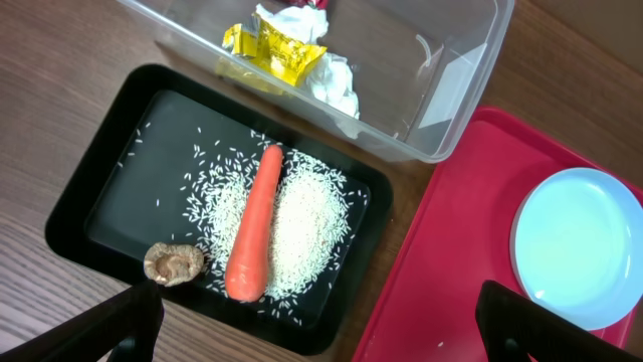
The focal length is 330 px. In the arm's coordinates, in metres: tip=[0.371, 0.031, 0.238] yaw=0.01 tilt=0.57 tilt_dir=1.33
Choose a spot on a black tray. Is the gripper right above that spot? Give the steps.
Black tray: pixel (108, 221)
Going straight down, the gripper lands at: (282, 236)
Offset right in the picture ≈ -0.169 m
Offset up in the picture ≈ 0.014 m
Picture right, in the arm's axes = (cos(yaw), sin(yaw)) = (cos(0.01), sin(0.01)) = (1.000, 0.010)
Picture up, in the arm's axes = (-sin(yaw), cos(yaw)) = (-0.010, 1.000)
Move = offset right · picture right + offset up · picture up = -0.169 · (1.000, 0.010) + 0.014 · (-0.010, 1.000) = (-0.169, 0.012) m
New position = tip + move = (0.371, 0.031) + (-0.169, 0.012) = (0.202, 0.043) m
Distance to move = √((-0.169)² + 0.012²) = 0.169 m
Lined up (within 0.02 m)? 0.169 ≥ 0.02, so no
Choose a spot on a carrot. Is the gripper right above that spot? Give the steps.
Carrot: pixel (246, 270)
Going straight down, the gripper lands at: (282, 236)
Offset right in the picture ≈ -0.033 m
Offset up in the picture ≈ -0.028 m
Picture right, in the arm's axes = (cos(yaw), sin(yaw)) = (cos(0.01), sin(0.01)) = (1.000, 0.010)
Picture up, in the arm's axes = (-sin(yaw), cos(yaw)) = (-0.010, 1.000)
Move = offset right · picture right + offset up · picture up = -0.033 · (1.000, 0.010) + (-0.028) · (-0.010, 1.000) = (-0.033, -0.028) m
New position = tip + move = (0.371, 0.031) + (-0.033, -0.028) = (0.338, 0.003) m
Distance to move = √((-0.033)² + (-0.028)²) = 0.043 m
Lined up (within 0.02 m)? 0.043 ≥ 0.02, so no
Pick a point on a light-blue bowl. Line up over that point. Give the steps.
Light-blue bowl: pixel (577, 234)
Going straight down, the gripper lands at: (282, 236)
Offset right in the picture ≈ 0.358 m
Offset up in the picture ≈ -0.001 m
Picture right, in the arm's axes = (cos(yaw), sin(yaw)) = (cos(0.01), sin(0.01)) = (1.000, 0.010)
Picture up, in the arm's axes = (-sin(yaw), cos(yaw)) = (-0.010, 1.000)
Move = offset right · picture right + offset up · picture up = 0.358 · (1.000, 0.010) + (-0.001) · (-0.010, 1.000) = (0.358, 0.003) m
New position = tip + move = (0.371, 0.031) + (0.358, 0.003) = (0.729, 0.034) m
Distance to move = √(0.358² + 0.003²) = 0.358 m
Lined up to begin with (within 0.02 m)? 0.358 ≥ 0.02, so no
